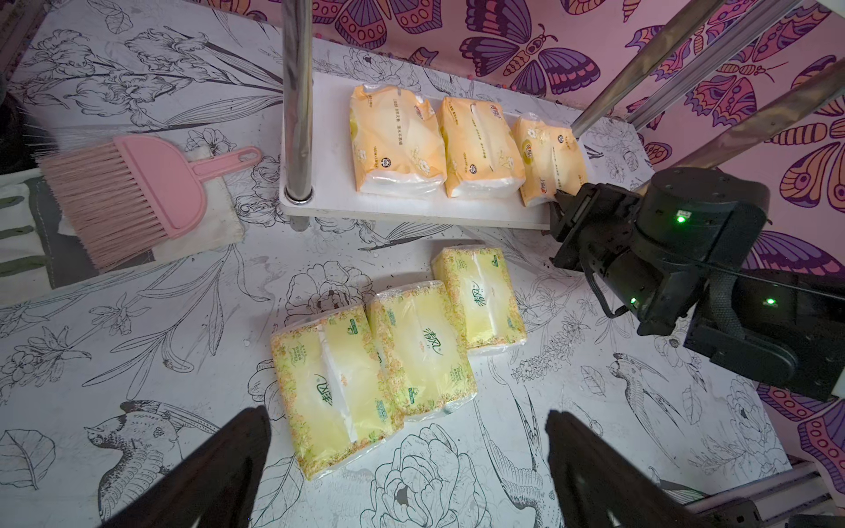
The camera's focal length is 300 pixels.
How far left/right must the TCP travel to sit in line with the pink hand brush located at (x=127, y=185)? Roughly is fine.
Answer: 0.29 metres to the left
From the end effector's own viewpoint, up or down to point at the pink hand brush?
Answer: up
Forward gap along the tool axis between gripper tips and the pink hand brush? Roughly is fine.
Answer: approximately 0.25 metres
